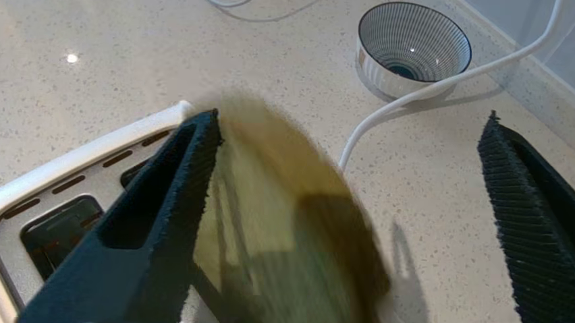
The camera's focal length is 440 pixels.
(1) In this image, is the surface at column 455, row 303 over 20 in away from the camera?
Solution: no
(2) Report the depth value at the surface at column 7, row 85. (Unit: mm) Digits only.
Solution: 404
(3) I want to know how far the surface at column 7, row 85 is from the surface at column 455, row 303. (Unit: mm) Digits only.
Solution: 432
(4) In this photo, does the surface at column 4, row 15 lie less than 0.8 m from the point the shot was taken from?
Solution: yes
